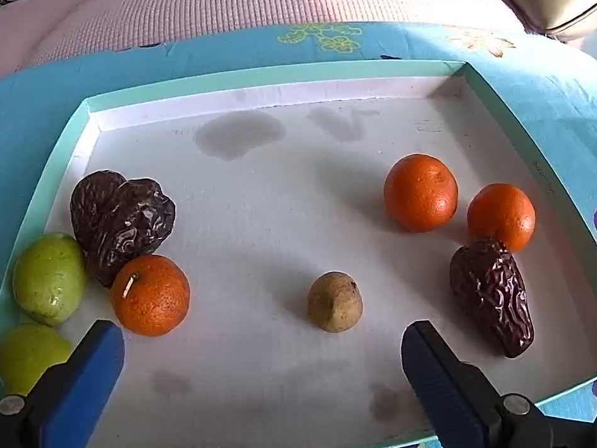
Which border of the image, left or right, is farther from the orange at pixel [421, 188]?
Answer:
left
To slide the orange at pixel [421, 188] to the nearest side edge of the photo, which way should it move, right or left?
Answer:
right
